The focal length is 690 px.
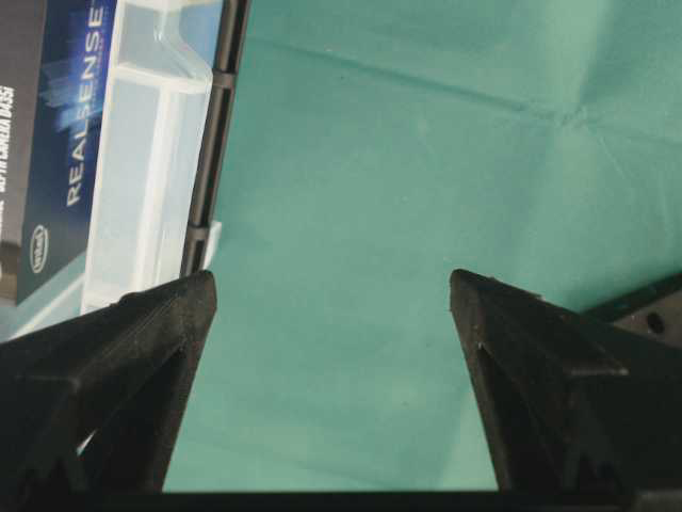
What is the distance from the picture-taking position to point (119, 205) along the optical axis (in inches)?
7.82

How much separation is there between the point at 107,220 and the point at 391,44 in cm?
19.5

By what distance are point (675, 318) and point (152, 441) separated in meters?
0.300

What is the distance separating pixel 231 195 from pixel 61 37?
0.146m

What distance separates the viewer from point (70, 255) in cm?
30.3

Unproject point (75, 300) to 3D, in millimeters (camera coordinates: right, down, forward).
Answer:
(-118, 16, 313)

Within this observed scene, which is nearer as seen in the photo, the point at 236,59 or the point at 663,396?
the point at 663,396

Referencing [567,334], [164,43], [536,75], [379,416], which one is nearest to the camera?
[567,334]

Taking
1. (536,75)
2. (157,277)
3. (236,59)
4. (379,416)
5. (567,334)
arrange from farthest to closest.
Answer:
1. (379,416)
2. (536,75)
3. (236,59)
4. (157,277)
5. (567,334)

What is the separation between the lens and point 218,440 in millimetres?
430

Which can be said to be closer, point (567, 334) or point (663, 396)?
point (663, 396)

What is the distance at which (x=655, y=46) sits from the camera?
33.2cm

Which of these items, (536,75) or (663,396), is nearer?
(663,396)

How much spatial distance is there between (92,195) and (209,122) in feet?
0.280

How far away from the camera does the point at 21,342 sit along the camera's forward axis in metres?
0.102

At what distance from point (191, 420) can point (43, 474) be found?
358 millimetres

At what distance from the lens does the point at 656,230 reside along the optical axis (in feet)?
1.190

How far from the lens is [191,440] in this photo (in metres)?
0.431

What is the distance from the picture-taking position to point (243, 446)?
0.431 m

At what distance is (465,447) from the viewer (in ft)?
1.372

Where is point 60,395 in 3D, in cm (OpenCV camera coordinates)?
(-3.4, 1.6, 8.5)

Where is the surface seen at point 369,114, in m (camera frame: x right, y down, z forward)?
(0.017, -0.077, 0.355)

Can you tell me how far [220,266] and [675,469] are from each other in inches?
12.95
